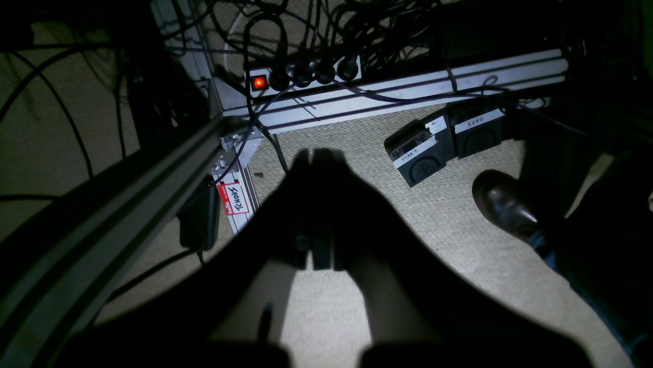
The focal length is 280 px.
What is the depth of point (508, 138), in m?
0.581
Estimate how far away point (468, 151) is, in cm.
58.3
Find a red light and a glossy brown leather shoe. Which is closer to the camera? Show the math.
Red light: at (259, 81), depth: about 50.8 cm
Glossy brown leather shoe: at (500, 196), depth: about 61.6 cm
Depths: 50.8 < 61.6
Answer: red light
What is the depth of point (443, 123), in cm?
56.1
